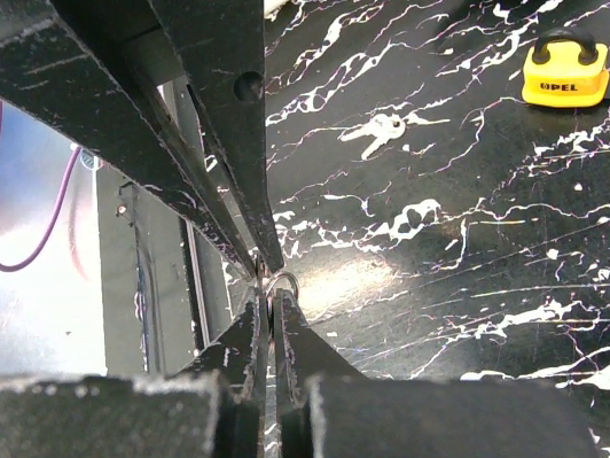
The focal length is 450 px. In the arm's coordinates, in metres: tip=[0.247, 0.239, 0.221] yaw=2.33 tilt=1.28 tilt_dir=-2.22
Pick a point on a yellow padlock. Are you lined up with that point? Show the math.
Yellow padlock: pixel (564, 70)
Where the gripper would land if lowered straight down: (416, 354)
Offset right in the image ~ 0.125 m
Offset up in the image ~ 0.165 m
Image right, in the arm's axes = (cos(yaw), sin(yaw)) = (cos(2.33), sin(2.33)) = (-0.688, 0.725)
Image up, in the arm's axes = (-sin(yaw), cos(yaw)) = (-0.725, -0.688)
Move = offset right * image right + offset up * image up = 0.125 * (-0.688, 0.725) + 0.165 * (-0.725, -0.688) = (-0.206, -0.023) m
New position = tip + move = (0.247, 0.239) + (-0.206, -0.023) = (0.041, 0.216) m
Length of the move = sqrt((-0.206)**2 + (-0.023)**2) = 0.207 m
Lined up (within 0.02 m)? 0.207 >= 0.02, so no
